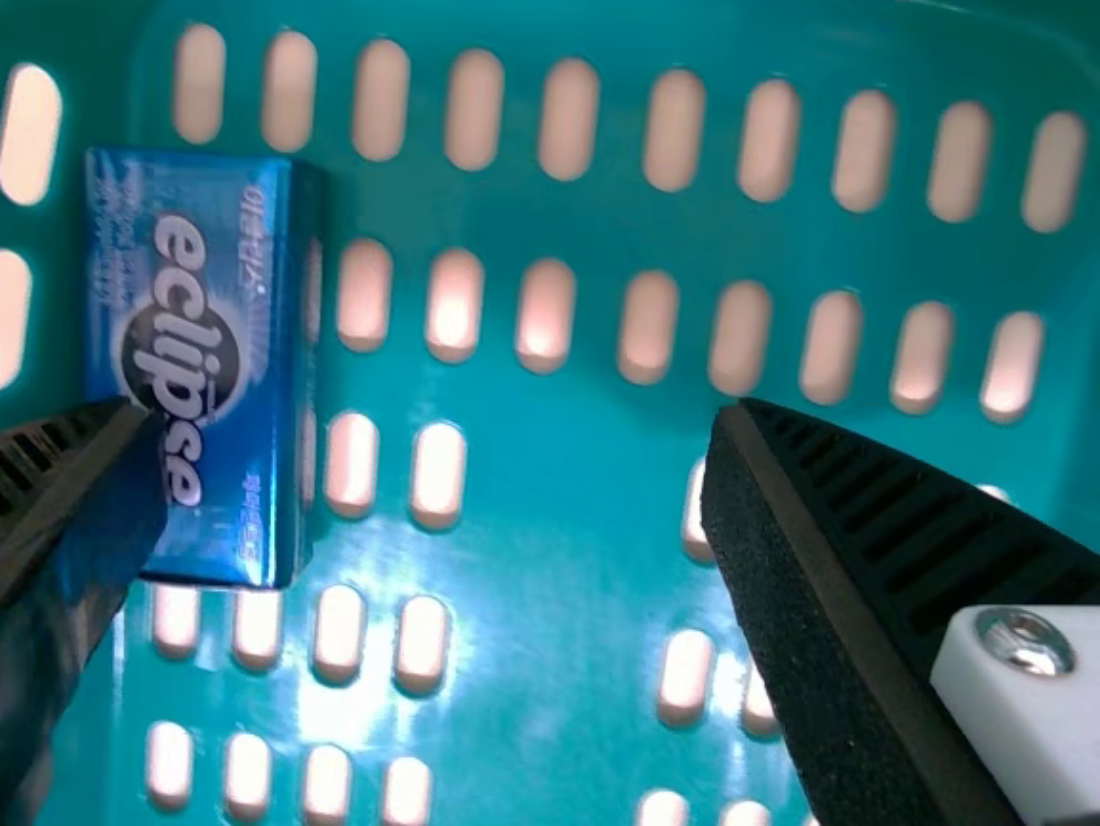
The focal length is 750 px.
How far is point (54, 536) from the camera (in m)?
0.08
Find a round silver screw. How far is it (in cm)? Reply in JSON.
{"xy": [1017, 636], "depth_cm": 6.2}
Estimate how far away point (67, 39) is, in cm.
12.1
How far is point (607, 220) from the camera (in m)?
0.13
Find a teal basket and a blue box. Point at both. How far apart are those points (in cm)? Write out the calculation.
Teal basket: pixel (666, 163), depth ≈ 13.2 cm
Blue box: pixel (204, 243), depth ≈ 12.0 cm
Gap across the image ≈ 7.9 cm
Depth gap = 13.2 − 12.0 = 1.2 cm
Total distance = √(gap across the image² + depth gap²) = √(7.9² + 1.2²) = 8.0 cm
